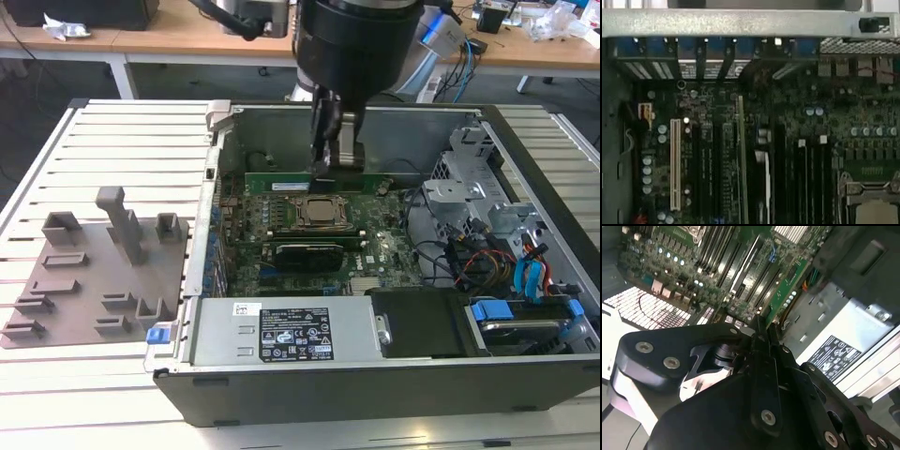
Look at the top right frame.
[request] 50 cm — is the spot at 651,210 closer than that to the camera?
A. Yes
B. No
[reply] A
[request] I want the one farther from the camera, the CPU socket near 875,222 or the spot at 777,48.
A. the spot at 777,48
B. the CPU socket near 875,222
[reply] B
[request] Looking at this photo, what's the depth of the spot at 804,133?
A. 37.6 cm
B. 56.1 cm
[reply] A
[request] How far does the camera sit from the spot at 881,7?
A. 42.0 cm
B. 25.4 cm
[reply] A
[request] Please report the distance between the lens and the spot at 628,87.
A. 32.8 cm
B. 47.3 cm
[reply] A
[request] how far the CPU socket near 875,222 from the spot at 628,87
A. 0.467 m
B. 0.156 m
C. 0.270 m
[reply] C
